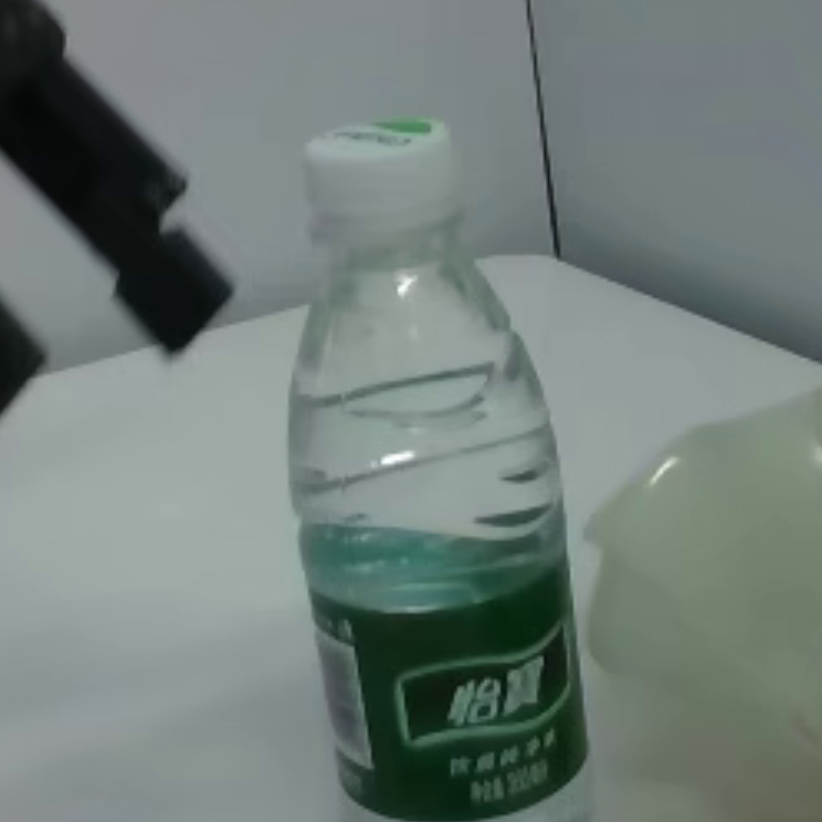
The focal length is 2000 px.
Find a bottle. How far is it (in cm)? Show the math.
Pixel: (425, 492)
Edge pixels: (301, 538), (561, 504)
Span in pixels = sqrt((561 - 301)^2 + (538 - 504)^2) = 262 px
Real span ≈ 5.7 cm
Distance = focal length * real span / span in pixels = 2000 * 5.7 / 262 = 43.5 cm
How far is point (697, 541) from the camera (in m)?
0.542
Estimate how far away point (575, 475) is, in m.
0.698
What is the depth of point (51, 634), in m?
0.637
